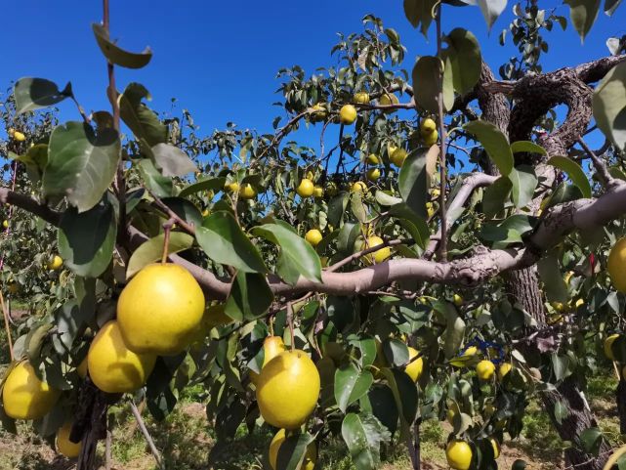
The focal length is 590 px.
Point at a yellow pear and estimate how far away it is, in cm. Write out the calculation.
Pixel: (160, 310)
Endpoints: (140, 352), (180, 266)
Span in pixels = √((180 − 140)² + (352 − 266)²) = 95 px
Actual span ≈ 9.0 cm
Depth = focal length × actual span / span in pixels = 590 × 9.0 / 95 = 55.9 cm
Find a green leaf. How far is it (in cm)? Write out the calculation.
Pixel: (81, 163)
Endpoints: (68, 200), (92, 129)
Span in pixels = √((92 − 68)² + (200 − 129)²) = 75 px
Actual span ≈ 6.4 cm
Depth = focal length × actual span / span in pixels = 590 × 6.4 / 75 = 50.3 cm
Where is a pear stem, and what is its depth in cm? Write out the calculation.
Pixel: (167, 238)
Endpoints: (163, 264), (171, 218)
Span in pixels = √((171 − 163)² + (264 − 218)²) = 47 px
Actual span ≈ 4.4 cm
Depth = focal length × actual span / span in pixels = 590 × 4.4 / 47 = 55.2 cm
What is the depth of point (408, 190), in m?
0.68
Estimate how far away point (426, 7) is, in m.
0.60
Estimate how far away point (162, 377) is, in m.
0.69
